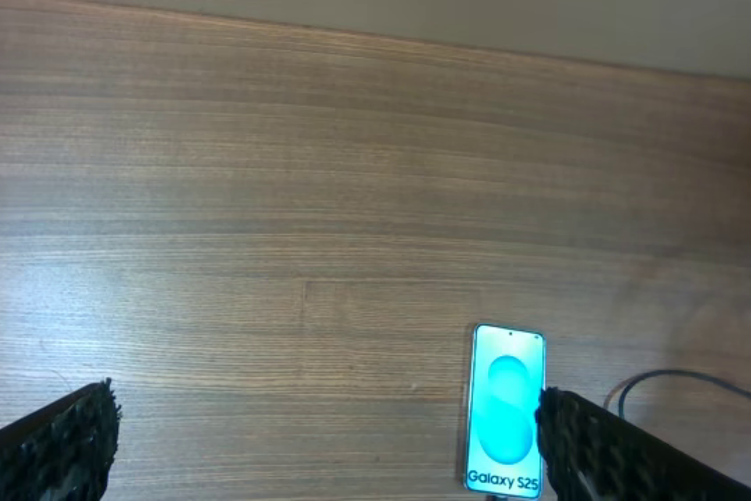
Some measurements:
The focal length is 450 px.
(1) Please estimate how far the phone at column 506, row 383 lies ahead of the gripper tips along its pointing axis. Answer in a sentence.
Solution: The forward distance from the fingertips along the gripper's pointing direction to the phone at column 506, row 383 is 25 cm.
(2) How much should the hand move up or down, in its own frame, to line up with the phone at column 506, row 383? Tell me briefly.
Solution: You'd move 22 cm down.
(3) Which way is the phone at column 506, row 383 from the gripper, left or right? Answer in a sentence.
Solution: Compared with the jaws, the phone at column 506, row 383 is off to the right.
